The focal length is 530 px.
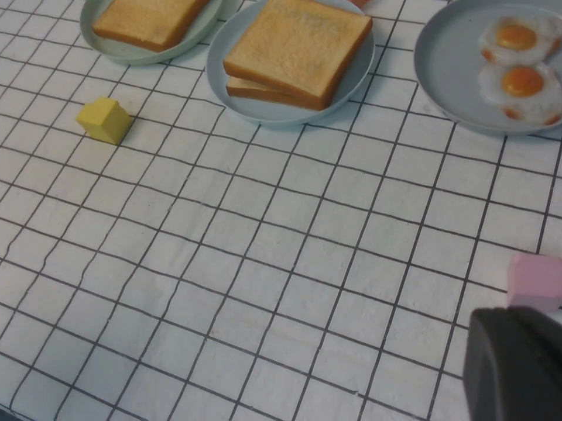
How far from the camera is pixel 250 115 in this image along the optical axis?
57.9 cm

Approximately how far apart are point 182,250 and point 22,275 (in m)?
0.168

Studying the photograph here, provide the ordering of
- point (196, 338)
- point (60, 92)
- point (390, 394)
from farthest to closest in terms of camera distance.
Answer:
1. point (60, 92)
2. point (196, 338)
3. point (390, 394)

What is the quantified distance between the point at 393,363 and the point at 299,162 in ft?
0.716

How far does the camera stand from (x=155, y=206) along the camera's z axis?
0.547 metres

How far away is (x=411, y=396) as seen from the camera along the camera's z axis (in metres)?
0.410

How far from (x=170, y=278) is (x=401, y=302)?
215 millimetres

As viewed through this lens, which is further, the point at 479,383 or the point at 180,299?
the point at 180,299

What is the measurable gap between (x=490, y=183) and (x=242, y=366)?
276 millimetres

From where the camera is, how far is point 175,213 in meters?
0.538

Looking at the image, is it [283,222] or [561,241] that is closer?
[561,241]

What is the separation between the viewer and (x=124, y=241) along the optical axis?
21.03 inches

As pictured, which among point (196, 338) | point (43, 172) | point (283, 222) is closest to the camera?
point (196, 338)

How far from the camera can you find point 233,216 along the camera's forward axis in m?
0.523

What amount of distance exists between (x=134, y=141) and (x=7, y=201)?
15.2 centimetres

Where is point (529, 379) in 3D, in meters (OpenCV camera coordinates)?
(0.037, 0.026, 0.079)

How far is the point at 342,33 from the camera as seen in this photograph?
55.6cm

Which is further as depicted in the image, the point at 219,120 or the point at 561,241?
the point at 219,120

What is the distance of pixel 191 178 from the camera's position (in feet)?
1.824

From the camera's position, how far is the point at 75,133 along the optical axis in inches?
24.49

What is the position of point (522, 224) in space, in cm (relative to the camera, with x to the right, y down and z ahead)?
(21.0, 1.2, 45.8)

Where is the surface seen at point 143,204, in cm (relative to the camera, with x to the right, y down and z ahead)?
(-14.2, -0.6, 55.2)

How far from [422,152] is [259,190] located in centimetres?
16.4
